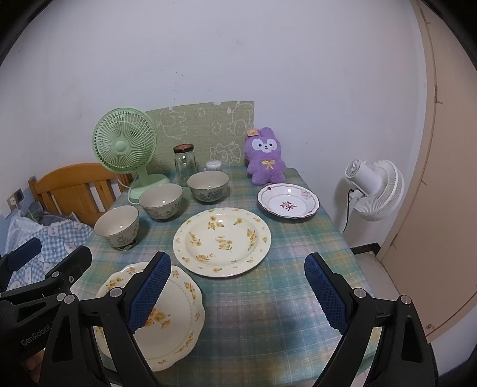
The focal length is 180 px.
Is the white fan at <380, 182> positioned on the right or on the left of the purple plush toy, as seen in the image? right
Is the round yellow-flowered plate at <219, 242> found to the left or right of the green fan at <125, 137> in this wrist-cam image? right
is the round yellow-flowered plate at <219, 242> less than 0.086 m across
Yes or no? no
To bring the purple plush toy over to the round yellow-flowered plate at <219, 242>, does the robot need to move it down or up in the image? down
In image coordinates, must the round yellow-flowered plate at <219, 242> move up or down to reach the white fan at <380, 182>? up
So to get the purple plush toy to the round yellow-flowered plate at <219, 242>, are we moving it closer to the camera or farther from the camera? closer
The direction from the green fan at <125, 137> to the round yellow-flowered plate at <219, 242> in the image: down or up? down
